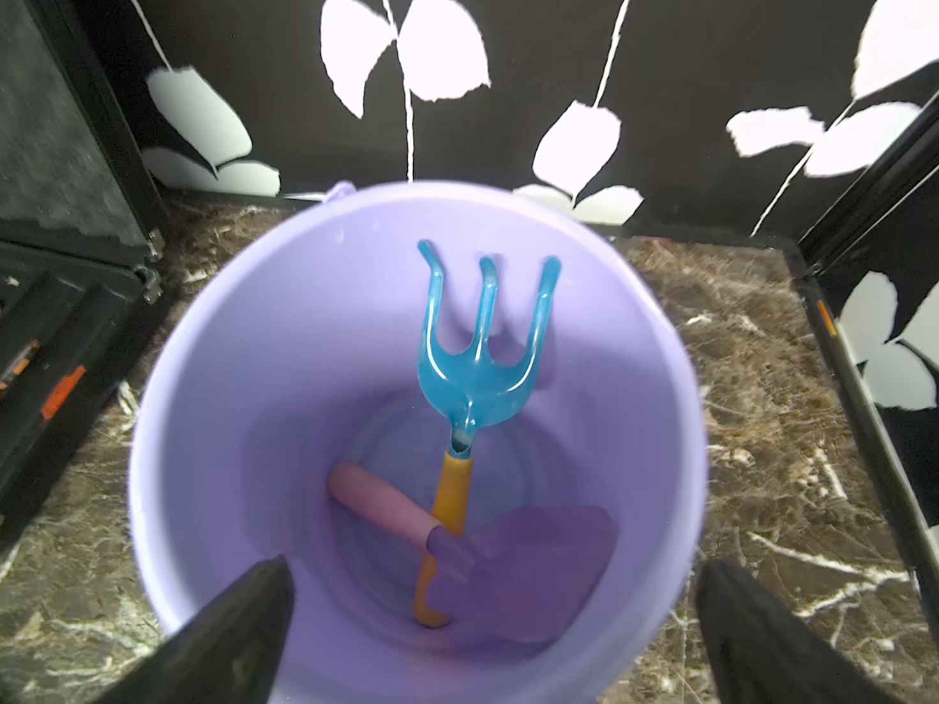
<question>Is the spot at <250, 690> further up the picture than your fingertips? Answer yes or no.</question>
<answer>no</answer>
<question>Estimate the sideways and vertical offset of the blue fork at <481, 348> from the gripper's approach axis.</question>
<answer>left 0.006 metres, then down 0.031 metres</answer>
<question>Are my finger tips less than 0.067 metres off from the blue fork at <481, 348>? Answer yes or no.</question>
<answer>no</answer>
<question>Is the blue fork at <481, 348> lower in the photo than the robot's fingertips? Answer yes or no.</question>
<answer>no</answer>
